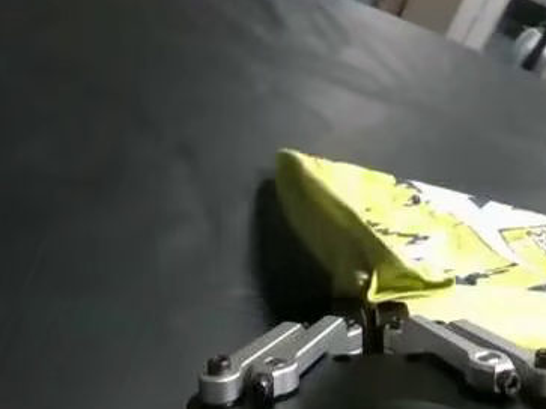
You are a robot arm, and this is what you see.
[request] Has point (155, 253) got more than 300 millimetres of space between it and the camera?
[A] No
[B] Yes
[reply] A
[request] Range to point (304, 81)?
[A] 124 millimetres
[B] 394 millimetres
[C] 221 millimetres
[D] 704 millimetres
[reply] B
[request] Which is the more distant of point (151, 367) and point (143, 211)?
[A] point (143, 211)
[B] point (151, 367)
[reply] A
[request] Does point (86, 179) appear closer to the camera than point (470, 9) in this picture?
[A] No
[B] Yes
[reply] B
